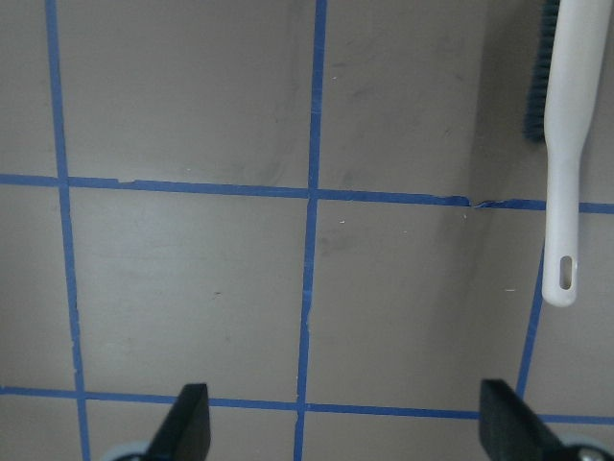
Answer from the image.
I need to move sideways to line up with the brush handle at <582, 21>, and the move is 201 mm to the right.
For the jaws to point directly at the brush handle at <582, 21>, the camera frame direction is up.
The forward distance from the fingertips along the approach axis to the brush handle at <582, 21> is 202 mm.
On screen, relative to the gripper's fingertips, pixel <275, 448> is lower.
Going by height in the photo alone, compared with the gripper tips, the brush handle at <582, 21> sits higher.
